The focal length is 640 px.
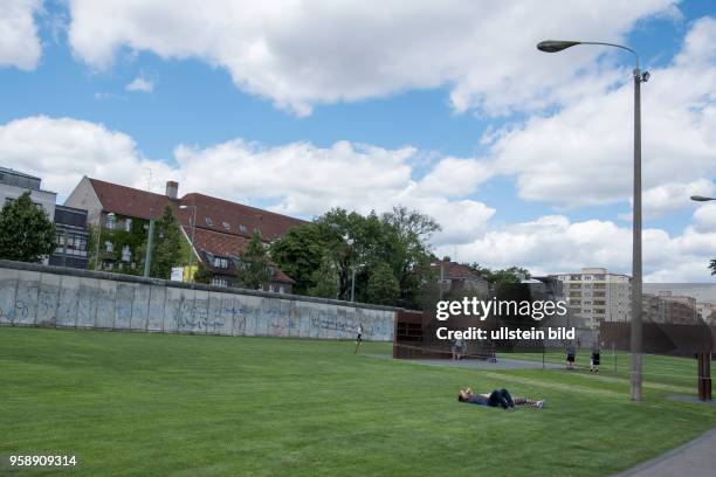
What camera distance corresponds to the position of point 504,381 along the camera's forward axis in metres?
24.7

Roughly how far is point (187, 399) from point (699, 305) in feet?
240

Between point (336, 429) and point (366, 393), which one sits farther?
point (366, 393)

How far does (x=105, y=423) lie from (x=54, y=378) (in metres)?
5.72

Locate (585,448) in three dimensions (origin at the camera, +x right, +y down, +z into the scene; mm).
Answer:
(3901, 3600, 10945)

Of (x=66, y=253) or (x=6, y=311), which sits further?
(x=66, y=253)

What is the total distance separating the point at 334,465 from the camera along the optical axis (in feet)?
26.8

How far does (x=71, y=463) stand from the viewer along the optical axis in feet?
23.7

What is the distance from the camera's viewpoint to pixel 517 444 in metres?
10.8

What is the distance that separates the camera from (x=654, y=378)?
109 feet

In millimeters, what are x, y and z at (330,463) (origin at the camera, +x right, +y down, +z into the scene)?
(-357, 2921, 8281)

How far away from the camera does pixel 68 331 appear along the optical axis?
32.8 meters

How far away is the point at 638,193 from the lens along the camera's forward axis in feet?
65.3

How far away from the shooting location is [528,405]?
16344 millimetres

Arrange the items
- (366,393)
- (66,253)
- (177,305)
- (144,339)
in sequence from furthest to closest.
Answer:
(66,253) > (177,305) > (144,339) > (366,393)

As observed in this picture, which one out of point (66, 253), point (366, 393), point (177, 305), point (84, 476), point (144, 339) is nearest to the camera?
point (84, 476)

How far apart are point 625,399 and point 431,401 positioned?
8076mm

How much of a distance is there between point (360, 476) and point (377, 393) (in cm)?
928

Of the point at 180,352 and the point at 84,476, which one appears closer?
the point at 84,476

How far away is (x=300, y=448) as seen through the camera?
9.05 m

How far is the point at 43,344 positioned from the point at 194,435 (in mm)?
16649

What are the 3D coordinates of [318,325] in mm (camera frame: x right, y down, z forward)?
(-3307, 7354, 53875)

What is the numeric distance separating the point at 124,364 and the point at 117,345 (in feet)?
25.1
